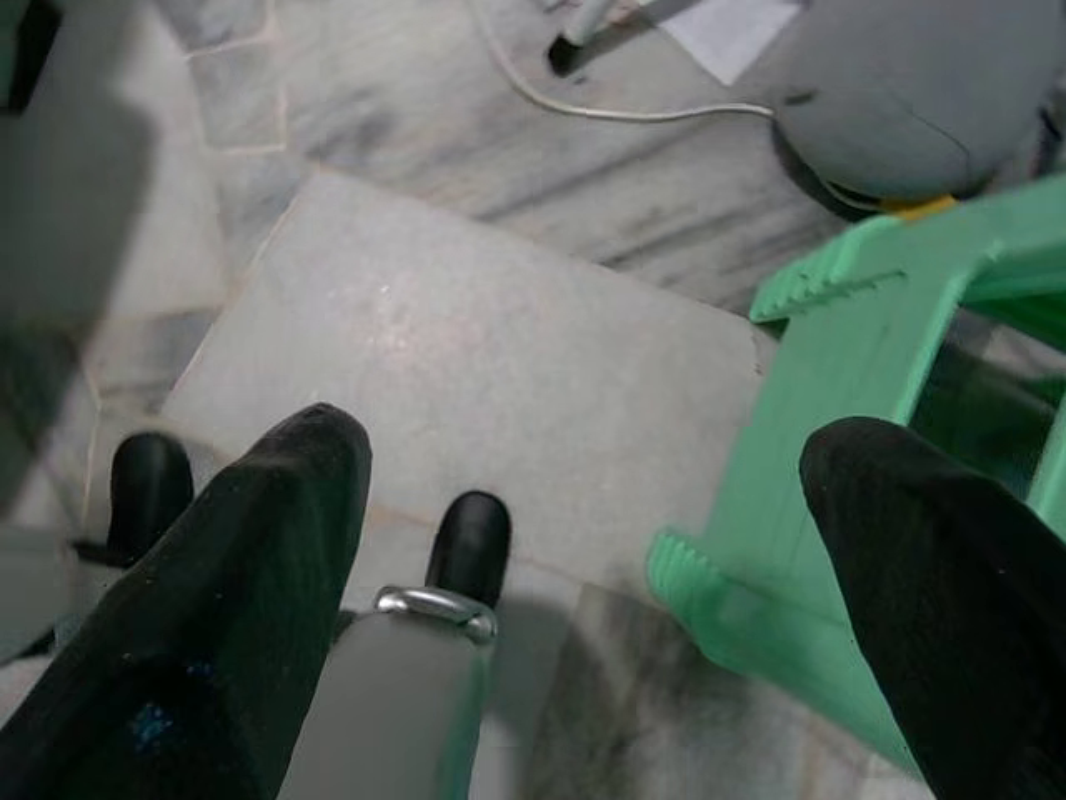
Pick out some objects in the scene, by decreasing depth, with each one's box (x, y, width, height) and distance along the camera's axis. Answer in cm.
1. white cable: [466, 0, 307, 123], 68.5 cm
2. yellow object: [881, 195, 77, 27], 61.0 cm
3. gray round device base: [775, 0, 291, 200], 55.4 cm
4. green plastic stool: [648, 177, 418, 595], 48.1 cm

